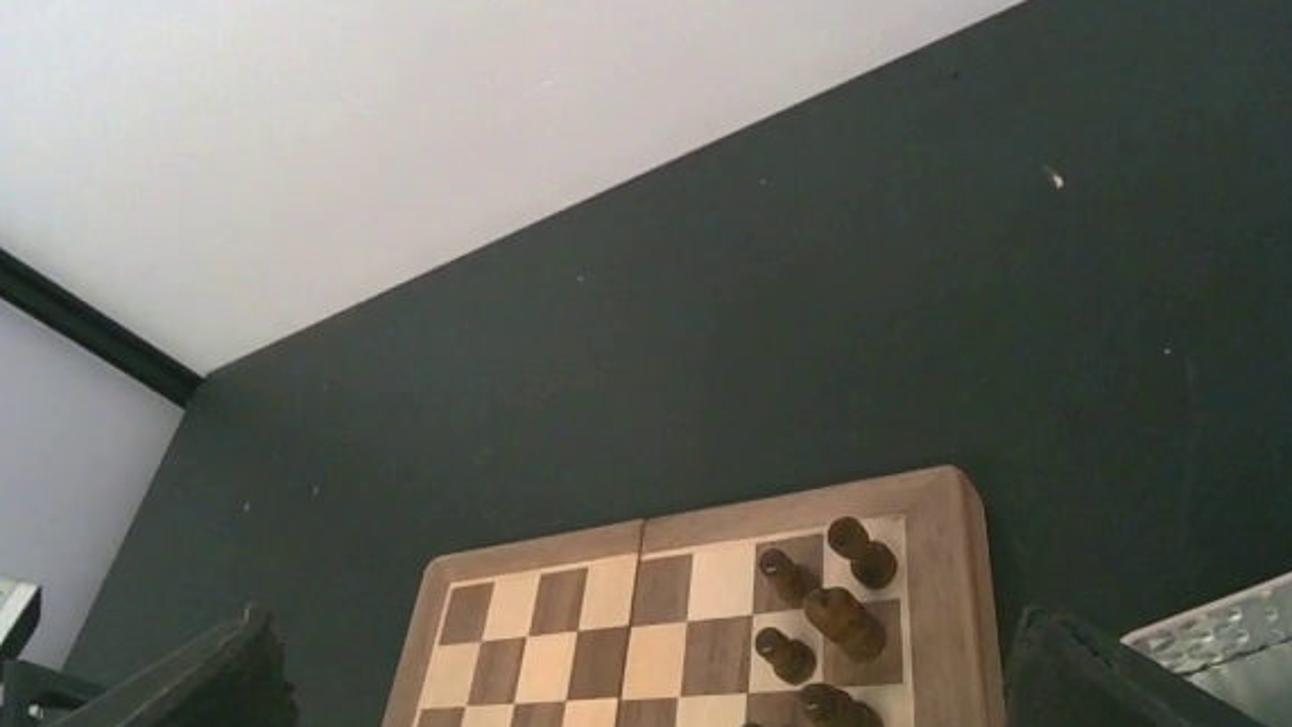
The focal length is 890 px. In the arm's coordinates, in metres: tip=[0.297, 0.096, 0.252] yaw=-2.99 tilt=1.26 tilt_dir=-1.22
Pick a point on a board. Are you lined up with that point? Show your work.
Board: pixel (578, 682)
Going straight down, the gripper lands: below the picture
Gap right in the picture ≈ -0.173 m
Gap up in the picture ≈ 0.114 m
Picture right, in the arm's axes = (cos(yaw), sin(yaw)) = (cos(-2.99), sin(-2.99)) = (-0.989, -0.151)
Picture up, in the arm's axes = (-sin(yaw), cos(yaw)) = (0.151, -0.989)
Move = gap right × picture right + gap up × picture up = -0.173 × (-0.989, -0.151) + 0.114 × (0.151, -0.989) = (0.188, -0.087) m
Goal = tip + move = (0.297, 0.096) + (0.188, -0.087) = (0.485, 0.009) m
Distance to move = √(0.188² + (-0.087)²) = 0.207 m
Lined up (within 0.02 m)? 0.207 ≥ 0.02, so no
